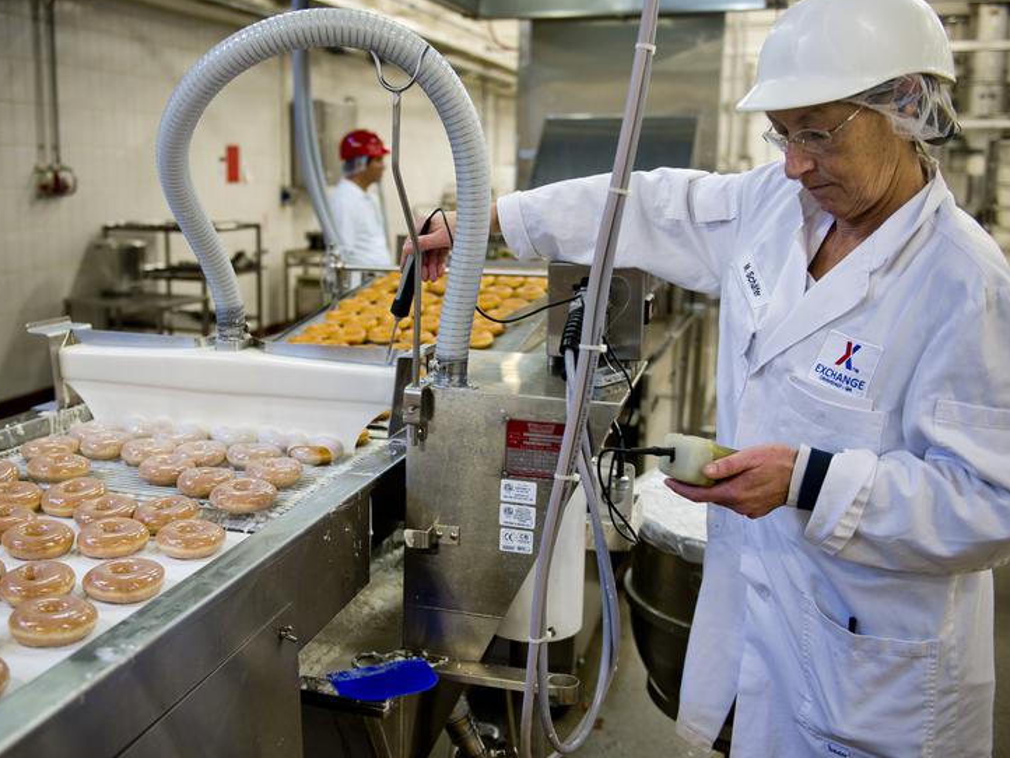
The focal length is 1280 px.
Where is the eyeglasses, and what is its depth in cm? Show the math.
Pixel: (809, 136)
Edge pixels: (767, 141), (862, 111)
Size in the image = √((862 − 767)² + (141 − 111)²) = 100 px
True size ≈ 13.0 cm
Distance = focal length × true size ÷ size in the image = 1280 × 13.0 ÷ 100 = 166.4 cm
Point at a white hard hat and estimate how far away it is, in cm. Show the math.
Pixel: (848, 46)
Edge pixels: (736, 105), (937, 21)
Size in the image = √((937 − 736)² + (105 − 21)²) = 218 px
True size ≈ 27.7 cm
Distance = focal length × true size ÷ size in the image = 1280 × 27.7 ÷ 218 = 162.6 cm
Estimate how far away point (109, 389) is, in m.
2.34
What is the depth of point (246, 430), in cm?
225.7
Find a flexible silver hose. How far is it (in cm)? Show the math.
Pixel: (389, 51)
Edge pixels: (190, 70), (484, 249)
Size in the image = √((484 − 190)² + (249 − 70)²) = 344 px
True size ≈ 51.5 cm
Distance = focal length × true size ÷ size in the image = 1280 × 51.5 ÷ 344 = 191.6 cm
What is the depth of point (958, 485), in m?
1.58
